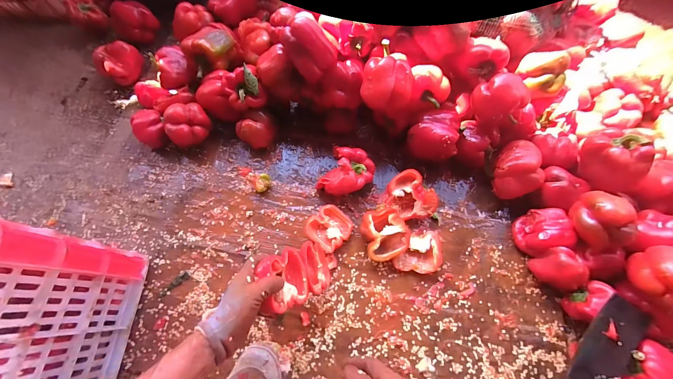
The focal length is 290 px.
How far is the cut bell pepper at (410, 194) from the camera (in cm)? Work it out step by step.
Edge pixels: (391, 179), (433, 214)
Physical size ≈ 11.0 cm
Size in the image = √((433 - 391)² + (214 - 179)²) = 55 px
Depth = focal length · physical size / size in the image = 290 · 11.0 / 55 = 58.0 cm
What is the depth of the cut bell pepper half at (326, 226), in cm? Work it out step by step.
Edge pixels: (341, 210), (311, 240)
Physical size ≈ 8.6 cm
Size in the image = √((341 - 311)² + (240 - 210)²) = 42 px
Depth = focal length · physical size / size in the image = 290 · 8.6 / 42 = 59.4 cm
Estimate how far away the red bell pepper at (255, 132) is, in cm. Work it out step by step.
Edge pixels: (235, 129), (276, 129)
Physical size ≈ 9.3 cm
Size in the image = 276 - 235 = 41 px
Depth = focal length · physical size / size in the image = 290 · 9.3 / 41 = 65.8 cm
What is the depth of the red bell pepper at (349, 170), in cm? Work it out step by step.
Edge pixels: (317, 181), (372, 181)
Physical size ≈ 11.5 cm
Size in the image = 372 - 317 = 55 px
Depth = focal length · physical size / size in the image = 290 · 11.5 / 55 = 60.6 cm
